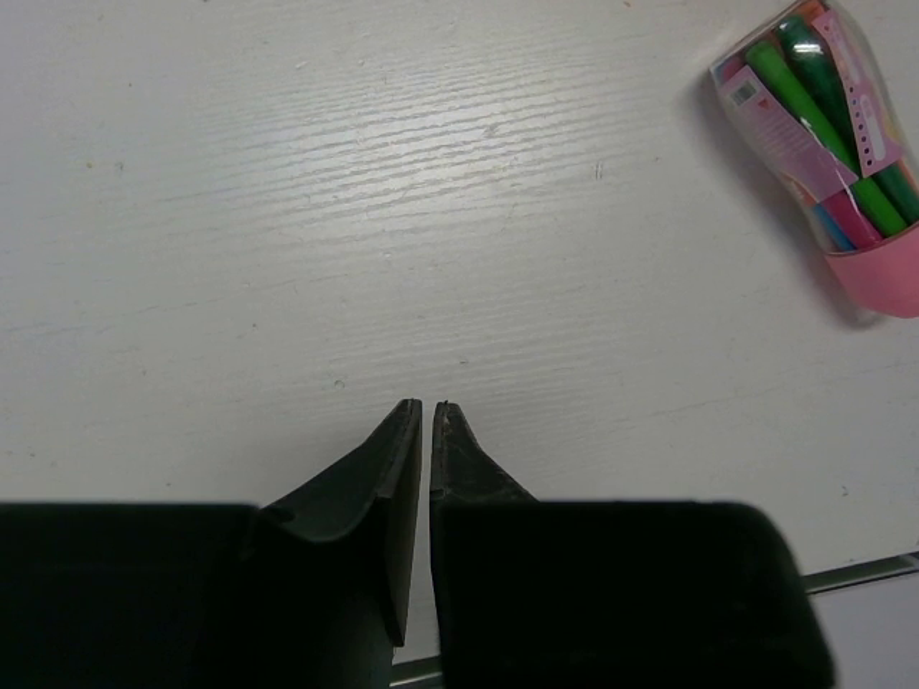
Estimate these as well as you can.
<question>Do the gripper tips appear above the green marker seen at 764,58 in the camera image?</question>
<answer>no</answer>
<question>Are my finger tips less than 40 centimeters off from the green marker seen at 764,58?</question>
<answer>yes</answer>
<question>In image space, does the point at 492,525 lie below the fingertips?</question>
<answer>yes</answer>
